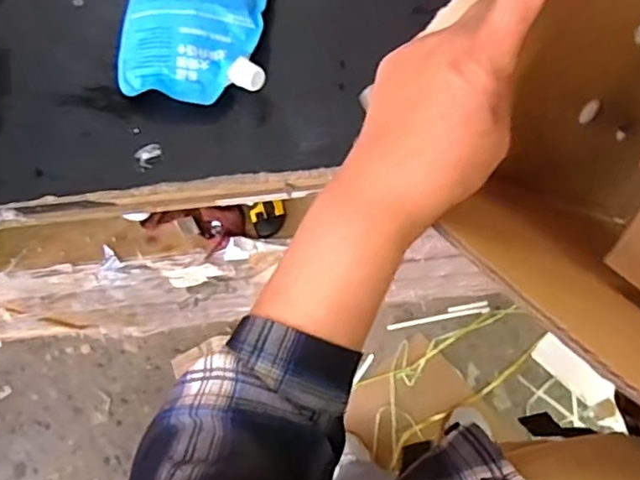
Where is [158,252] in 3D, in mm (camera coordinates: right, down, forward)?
(-189, 15, 751)

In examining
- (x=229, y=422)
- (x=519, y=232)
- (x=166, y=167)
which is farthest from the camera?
(x=166, y=167)

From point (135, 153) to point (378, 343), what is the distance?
0.847 metres

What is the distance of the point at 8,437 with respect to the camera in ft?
4.464

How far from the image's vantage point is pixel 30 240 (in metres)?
0.758

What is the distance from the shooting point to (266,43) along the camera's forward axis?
660mm

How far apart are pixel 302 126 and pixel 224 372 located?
38.5 cm

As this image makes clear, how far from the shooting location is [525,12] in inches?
11.56

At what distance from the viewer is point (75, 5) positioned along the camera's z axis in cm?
67.3

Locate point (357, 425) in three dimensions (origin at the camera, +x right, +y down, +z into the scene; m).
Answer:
(0.082, 0.395, 1.319)

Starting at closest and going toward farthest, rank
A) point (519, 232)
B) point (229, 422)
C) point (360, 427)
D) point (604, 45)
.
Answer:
point (229, 422) < point (519, 232) < point (604, 45) < point (360, 427)

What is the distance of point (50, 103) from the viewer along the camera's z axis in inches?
25.44

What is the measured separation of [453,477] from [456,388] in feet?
3.540

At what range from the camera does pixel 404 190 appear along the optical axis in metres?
0.310

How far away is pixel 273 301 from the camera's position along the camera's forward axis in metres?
0.320

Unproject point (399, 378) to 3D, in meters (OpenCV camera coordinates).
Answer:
(0.175, 0.302, 1.343)

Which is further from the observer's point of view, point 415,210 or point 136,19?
point 136,19

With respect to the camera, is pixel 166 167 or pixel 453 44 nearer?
pixel 453 44

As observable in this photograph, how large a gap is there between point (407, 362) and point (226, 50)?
2.918 ft

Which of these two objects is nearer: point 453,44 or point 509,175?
point 453,44

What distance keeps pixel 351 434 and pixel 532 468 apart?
40.83 inches

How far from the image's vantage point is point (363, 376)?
1.341m

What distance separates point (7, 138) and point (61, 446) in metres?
0.941
